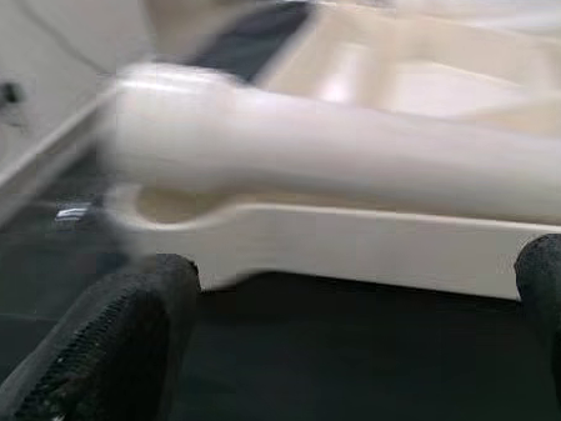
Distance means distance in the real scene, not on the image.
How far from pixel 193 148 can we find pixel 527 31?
1.022 feet

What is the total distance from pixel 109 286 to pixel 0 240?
0.19m

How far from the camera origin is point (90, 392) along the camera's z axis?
65 millimetres

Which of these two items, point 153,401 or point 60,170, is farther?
point 60,170

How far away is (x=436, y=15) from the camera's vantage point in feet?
1.34

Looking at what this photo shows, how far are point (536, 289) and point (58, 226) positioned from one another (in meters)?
0.22

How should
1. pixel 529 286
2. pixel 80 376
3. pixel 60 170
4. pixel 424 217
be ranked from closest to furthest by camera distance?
pixel 80 376
pixel 529 286
pixel 424 217
pixel 60 170

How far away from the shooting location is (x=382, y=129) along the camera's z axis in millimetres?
172

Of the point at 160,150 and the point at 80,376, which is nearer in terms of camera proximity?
the point at 80,376

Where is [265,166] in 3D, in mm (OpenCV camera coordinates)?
(-5, -15, 179)

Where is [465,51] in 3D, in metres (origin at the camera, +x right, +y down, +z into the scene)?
(0.141, -0.120, 0.380)

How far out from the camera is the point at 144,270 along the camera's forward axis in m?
0.09

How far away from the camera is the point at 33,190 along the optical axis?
283mm

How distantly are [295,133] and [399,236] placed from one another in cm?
5.0

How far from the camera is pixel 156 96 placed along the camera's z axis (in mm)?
180

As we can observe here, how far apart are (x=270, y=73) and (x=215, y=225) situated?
0.532ft

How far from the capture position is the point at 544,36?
0.37 metres

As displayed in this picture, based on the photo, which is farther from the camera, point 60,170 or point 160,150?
point 60,170

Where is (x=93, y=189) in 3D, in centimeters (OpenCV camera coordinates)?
(-9.8, -1.1, 27.6)

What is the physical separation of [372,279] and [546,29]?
0.29m

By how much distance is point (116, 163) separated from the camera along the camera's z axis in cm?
19.2

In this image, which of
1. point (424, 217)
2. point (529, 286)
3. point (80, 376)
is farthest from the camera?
point (424, 217)

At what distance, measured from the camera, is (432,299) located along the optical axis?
0.18 metres
